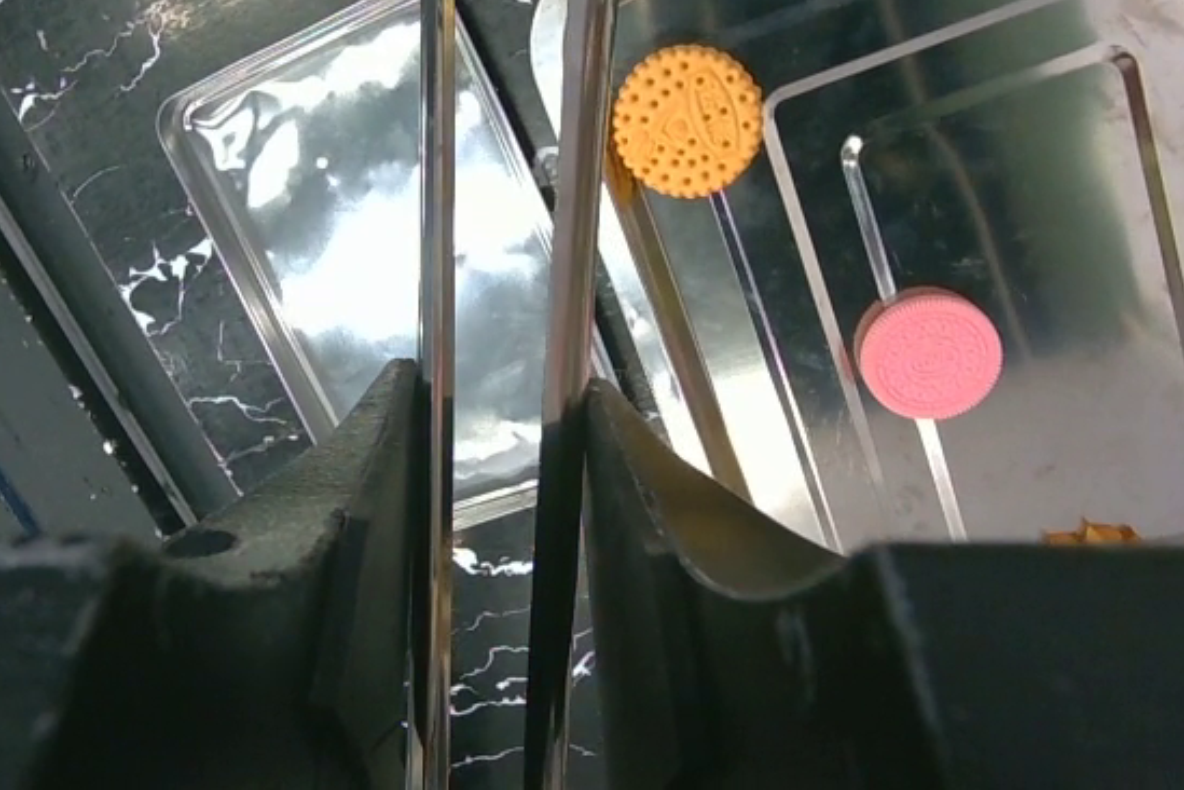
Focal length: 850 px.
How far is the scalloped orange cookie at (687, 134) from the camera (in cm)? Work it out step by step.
Physical size ≈ 4.8 cm
Opposite edges: (687, 46), (687, 197)
Apparent size = 197 − 46 = 151 px
Distance from the camera = focal length × physical size ÷ apparent size = 850 × 4.8 ÷ 151 = 27.0 cm
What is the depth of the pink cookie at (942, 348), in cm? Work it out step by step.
Physical size ≈ 4.5 cm
Opposite edges: (867, 386), (993, 323)
Apparent size = √((993 − 867)² + (386 − 323)²) = 141 px
Distance from the camera = focal length × physical size ÷ apparent size = 850 × 4.5 ÷ 141 = 27.1 cm
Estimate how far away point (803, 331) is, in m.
0.297
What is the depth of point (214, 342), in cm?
33.7
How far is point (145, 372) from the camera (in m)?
0.350
